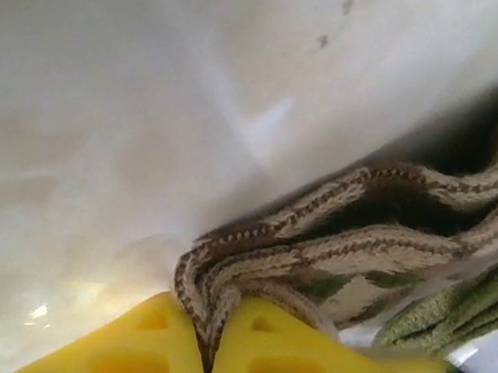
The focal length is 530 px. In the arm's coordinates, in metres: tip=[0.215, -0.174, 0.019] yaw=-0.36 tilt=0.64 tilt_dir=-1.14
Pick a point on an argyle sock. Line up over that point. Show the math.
Argyle sock: pixel (360, 244)
Spot straight below the gripper: (189, 292)
Gap right in the picture ≈ 0.028 m
Gap up in the picture ≈ 0.012 m
Picture right, in the arm's axes = (cos(yaw), sin(yaw)) = (cos(-0.36), sin(-0.36)) = (0.936, -0.352)
Picture up, in the arm's axes = (-sin(yaw), cos(yaw)) = (0.352, 0.936)
Move = gap right × picture right + gap up × picture up = 0.028 × (0.936, -0.352) + 0.012 × (0.352, 0.936) = (0.030, 0.001) m
Goal = tip + move = (0.215, -0.174) + (0.030, 0.001) = (0.245, -0.173) m
Distance to move = √(0.030² + 0.001²) = 0.030 m
Lined up already (within 0.02 m)? 0.030 ≥ 0.02, so no
